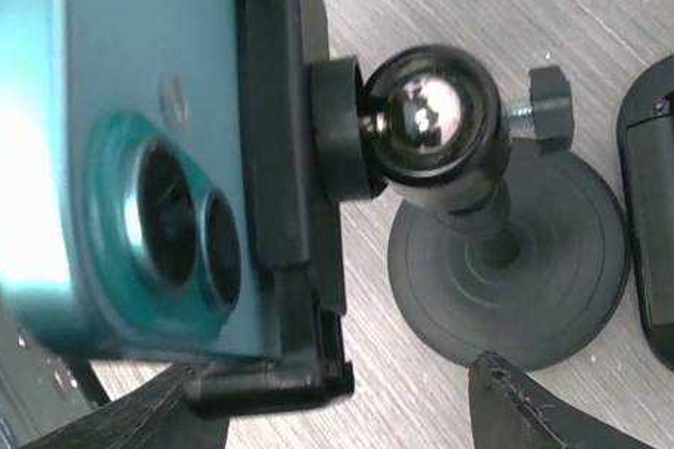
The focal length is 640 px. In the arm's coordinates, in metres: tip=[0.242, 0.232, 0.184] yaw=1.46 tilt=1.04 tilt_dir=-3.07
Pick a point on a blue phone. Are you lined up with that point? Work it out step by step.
Blue phone: pixel (112, 206)
Spot straight below the gripper: (347, 358)
Offset right in the image: about 0.012 m (measured parallel to the ground, though from here the point appears left of the landing spot)
Offset up in the image: about 0.010 m
Image right, in the arm's axes = (cos(yaw), sin(yaw)) = (cos(1.46), sin(1.46)) = (0.111, 0.994)
Image up, in the arm's axes = (-sin(yaw), cos(yaw)) = (-0.994, 0.111)
Move = offset right * image right + offset up * image up = 0.012 * (0.111, 0.994) + 0.010 * (-0.994, 0.111) = (-0.009, 0.013) m
Goal = tip + move = (0.242, 0.232) + (-0.009, 0.013) = (0.233, 0.245) m
Distance to move = sqrt((-0.009)^2 + 0.013^2) = 0.016 m
Lined up (within 0.02 m)? 0.016 < 0.02, so yes
